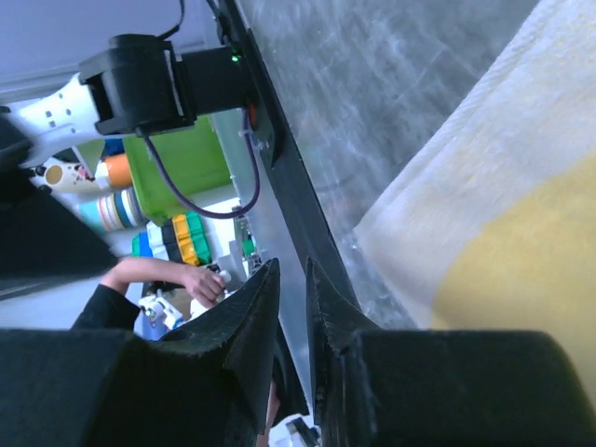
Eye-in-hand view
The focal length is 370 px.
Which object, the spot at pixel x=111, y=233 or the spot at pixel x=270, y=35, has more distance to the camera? the spot at pixel x=111, y=233
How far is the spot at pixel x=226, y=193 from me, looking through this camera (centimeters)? about 122.0 cm
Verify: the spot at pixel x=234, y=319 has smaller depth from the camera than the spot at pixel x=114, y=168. yes
